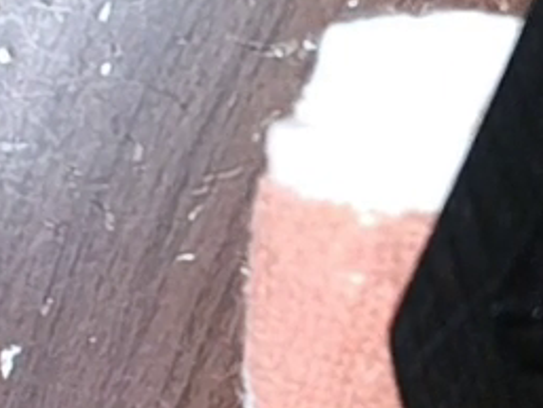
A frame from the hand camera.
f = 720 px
Give me the difference in range between pixel (x=248, y=178) and pixel (x=353, y=406), the first being farther.
a. 7 centimeters
b. 4 centimeters
-> b
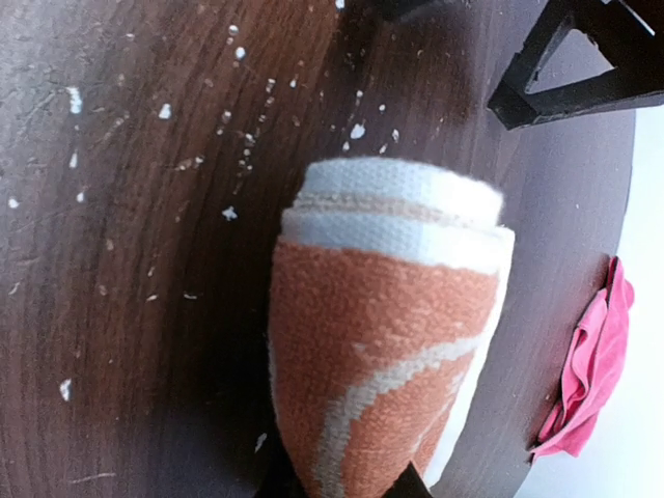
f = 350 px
Give me the difference in range between pixel (x=493, y=127) and pixel (x=395, y=367), the first being farther.
a. 14 centimeters
b. 6 centimeters
c. 9 centimeters
d. 22 centimeters
-> c
